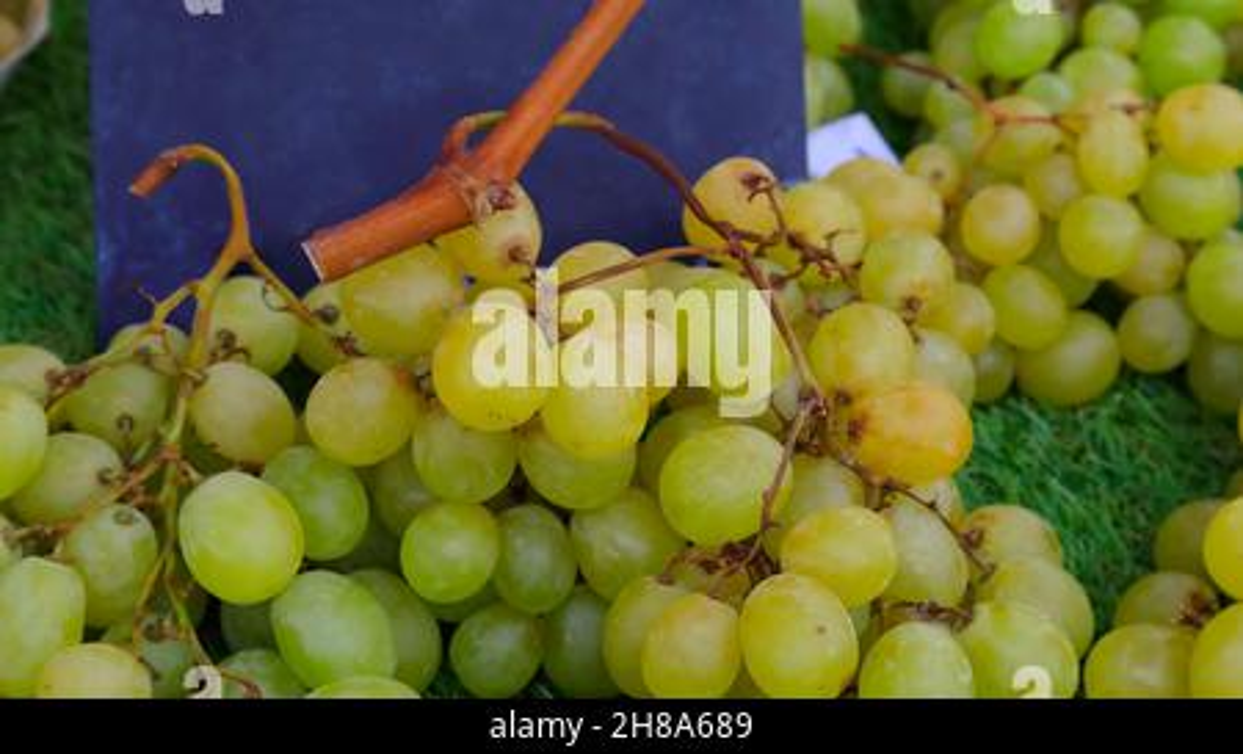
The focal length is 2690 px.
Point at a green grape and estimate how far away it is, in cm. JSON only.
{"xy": [241, 539], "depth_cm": 44.4}
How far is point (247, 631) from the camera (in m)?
0.475
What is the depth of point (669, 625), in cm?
44.2
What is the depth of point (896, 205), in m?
0.550
